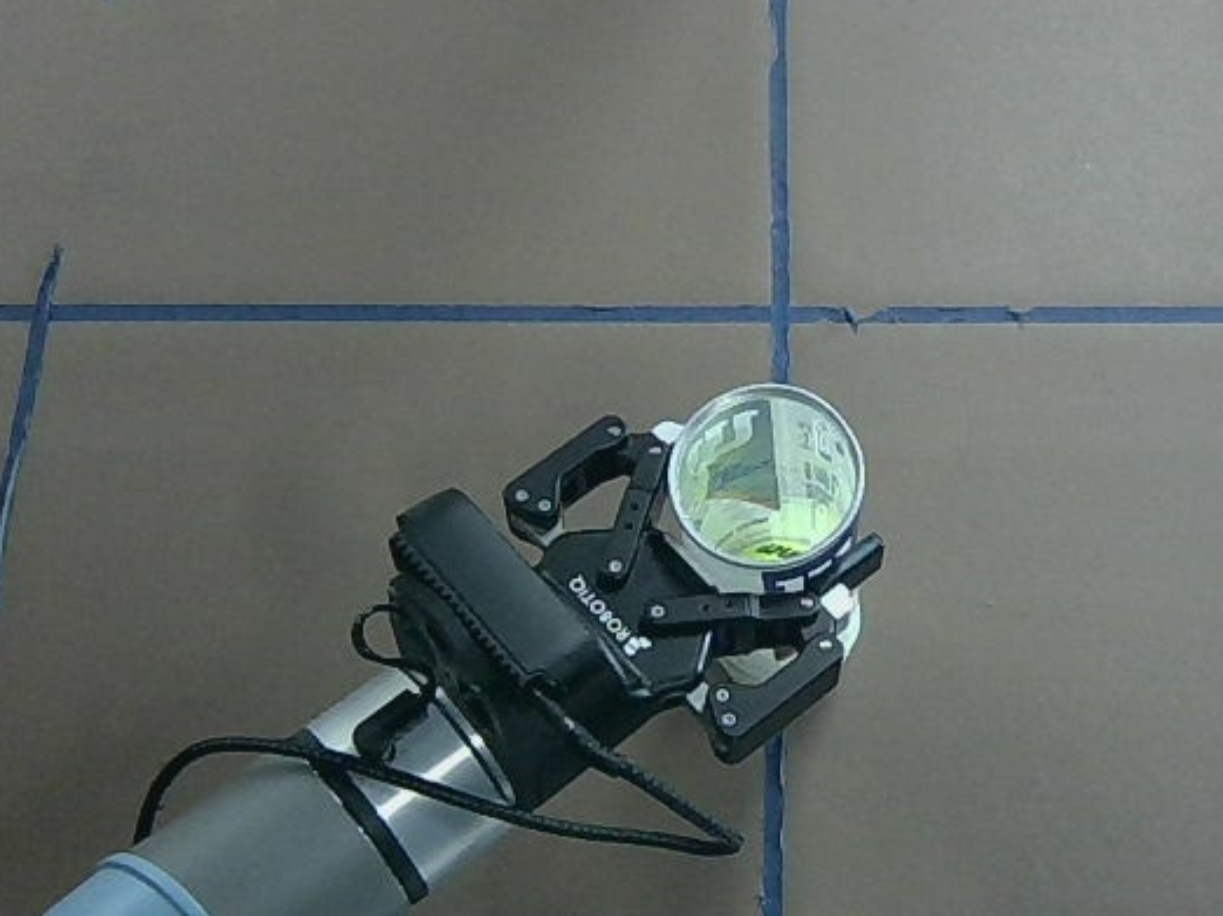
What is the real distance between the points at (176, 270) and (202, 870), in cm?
46.1
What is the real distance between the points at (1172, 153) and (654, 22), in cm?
31.3
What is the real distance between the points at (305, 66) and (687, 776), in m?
0.471
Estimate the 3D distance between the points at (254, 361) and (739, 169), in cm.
28.7
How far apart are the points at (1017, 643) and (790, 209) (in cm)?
28.0
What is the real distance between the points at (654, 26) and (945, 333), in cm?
26.3
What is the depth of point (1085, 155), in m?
0.935
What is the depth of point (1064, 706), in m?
0.822
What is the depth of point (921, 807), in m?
0.798
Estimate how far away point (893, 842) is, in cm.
79.8
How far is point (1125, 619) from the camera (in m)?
0.838
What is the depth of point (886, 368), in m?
0.888
